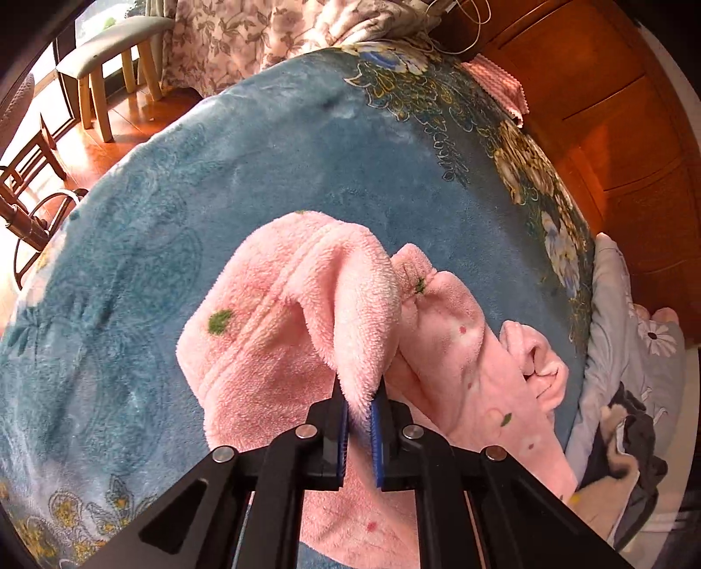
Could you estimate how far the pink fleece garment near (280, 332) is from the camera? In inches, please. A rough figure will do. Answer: 4 in
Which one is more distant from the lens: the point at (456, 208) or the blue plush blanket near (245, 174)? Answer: the point at (456, 208)
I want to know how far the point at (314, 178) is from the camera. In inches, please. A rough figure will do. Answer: 8 in
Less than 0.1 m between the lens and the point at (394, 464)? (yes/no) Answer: yes
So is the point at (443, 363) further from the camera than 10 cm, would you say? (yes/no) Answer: yes
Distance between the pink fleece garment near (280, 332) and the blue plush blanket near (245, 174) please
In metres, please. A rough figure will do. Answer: 0.14 m
